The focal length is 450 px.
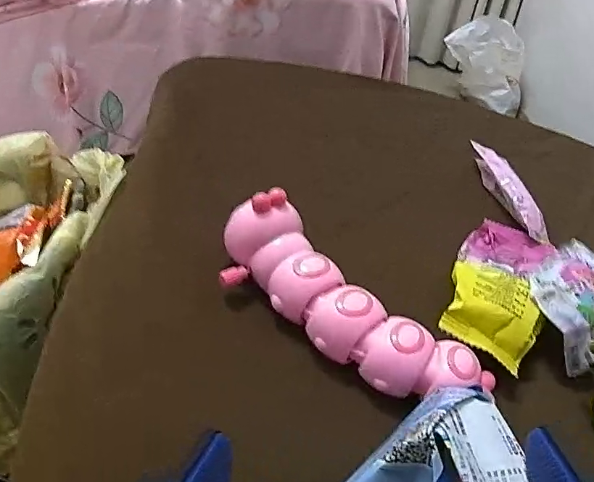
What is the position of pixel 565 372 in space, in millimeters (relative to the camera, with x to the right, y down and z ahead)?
(140, 66, 196)

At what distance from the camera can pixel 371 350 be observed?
6.61 inches

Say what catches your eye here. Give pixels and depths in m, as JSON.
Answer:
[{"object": "pink sachet", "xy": [508, 189], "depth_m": 0.297}, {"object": "white plastic bag", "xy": [487, 61], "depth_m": 1.599}, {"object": "pink caterpillar toy", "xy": [351, 309], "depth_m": 0.176}, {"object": "crumpled blue-and-white wrapper", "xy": [453, 481], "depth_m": 0.104}]

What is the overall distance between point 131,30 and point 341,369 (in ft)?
1.847

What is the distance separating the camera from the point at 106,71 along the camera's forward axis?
58.3 cm

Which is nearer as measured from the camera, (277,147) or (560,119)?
(277,147)

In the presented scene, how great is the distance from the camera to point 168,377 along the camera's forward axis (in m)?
0.168

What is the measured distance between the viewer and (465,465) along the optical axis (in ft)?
0.346

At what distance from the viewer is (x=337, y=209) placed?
272mm

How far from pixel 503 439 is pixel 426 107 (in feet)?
1.260

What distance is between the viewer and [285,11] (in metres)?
0.515

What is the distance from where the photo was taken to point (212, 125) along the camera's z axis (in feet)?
1.088

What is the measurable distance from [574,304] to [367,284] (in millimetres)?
111

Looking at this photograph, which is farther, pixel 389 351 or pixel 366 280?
pixel 366 280

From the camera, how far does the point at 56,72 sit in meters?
0.585

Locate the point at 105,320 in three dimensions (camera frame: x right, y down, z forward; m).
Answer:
(-0.086, 0.032, 0.185)

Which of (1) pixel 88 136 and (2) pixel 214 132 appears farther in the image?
(1) pixel 88 136

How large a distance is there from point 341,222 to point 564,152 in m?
0.353
